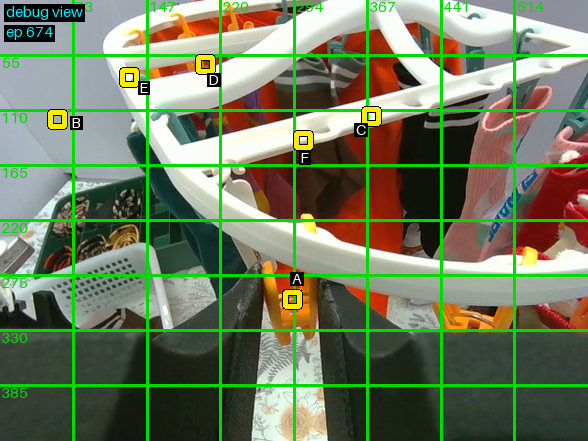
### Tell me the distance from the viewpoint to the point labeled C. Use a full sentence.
The image puts the point labeled C at a depth of 7.1 in.

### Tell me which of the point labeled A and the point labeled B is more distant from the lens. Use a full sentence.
In terms of distance to the camera, between the point labeled A and the point labeled B the larger belongs to the point labeled B.

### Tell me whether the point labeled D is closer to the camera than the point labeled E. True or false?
false

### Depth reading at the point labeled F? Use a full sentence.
The point labeled F lies at roughly 6.4 in from the camera.

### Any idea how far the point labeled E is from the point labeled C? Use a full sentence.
Between the point labeled E and the point labeled C, the distance is 5.5 in.

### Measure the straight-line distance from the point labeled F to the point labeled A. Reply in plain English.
Straight-line distance, the point labeled F to the point labeled A: 2.8 in.

